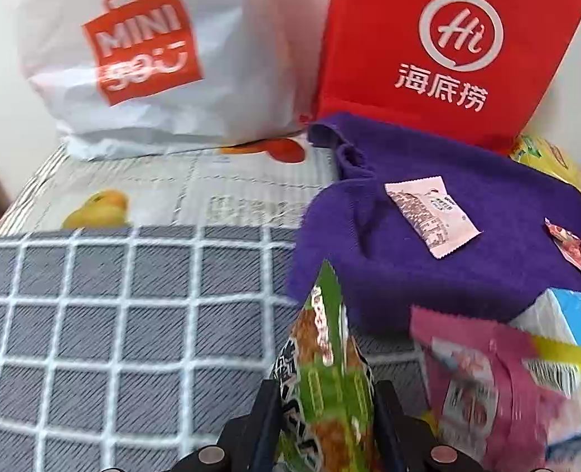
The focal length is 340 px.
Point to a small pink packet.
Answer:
(429,215)

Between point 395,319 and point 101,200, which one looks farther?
point 101,200

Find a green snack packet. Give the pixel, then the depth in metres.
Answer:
(315,339), 0.096 metres

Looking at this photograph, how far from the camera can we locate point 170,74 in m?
0.242

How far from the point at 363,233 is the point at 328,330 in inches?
5.48

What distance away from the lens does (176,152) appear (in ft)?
1.006

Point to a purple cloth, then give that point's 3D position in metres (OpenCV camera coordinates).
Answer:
(470, 250), at (0.141, 0.007, 0.243)

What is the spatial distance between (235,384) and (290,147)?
0.784 ft

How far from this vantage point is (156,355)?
0.160 metres

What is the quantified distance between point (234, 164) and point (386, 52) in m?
0.172

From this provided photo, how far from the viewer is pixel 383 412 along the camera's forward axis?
3.23 inches

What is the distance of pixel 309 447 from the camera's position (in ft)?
0.293

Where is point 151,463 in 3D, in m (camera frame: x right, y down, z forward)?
(-0.066, 0.097, 0.120)

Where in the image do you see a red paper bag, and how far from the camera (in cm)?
(449, 38), 25.6 cm

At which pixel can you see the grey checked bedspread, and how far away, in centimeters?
(81,333), 16.1 centimeters

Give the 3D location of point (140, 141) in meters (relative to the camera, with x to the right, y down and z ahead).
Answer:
(-0.139, -0.092, 0.290)

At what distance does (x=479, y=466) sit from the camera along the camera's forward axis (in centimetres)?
5.6

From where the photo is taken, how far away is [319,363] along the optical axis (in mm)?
93

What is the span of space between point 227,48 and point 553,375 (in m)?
0.297

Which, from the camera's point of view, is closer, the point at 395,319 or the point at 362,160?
the point at 395,319

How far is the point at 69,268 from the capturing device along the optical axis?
18.3cm

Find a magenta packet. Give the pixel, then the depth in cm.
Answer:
(476,389), 10.7 cm

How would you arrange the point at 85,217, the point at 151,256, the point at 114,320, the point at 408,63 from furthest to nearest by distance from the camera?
the point at 408,63 → the point at 85,217 → the point at 151,256 → the point at 114,320
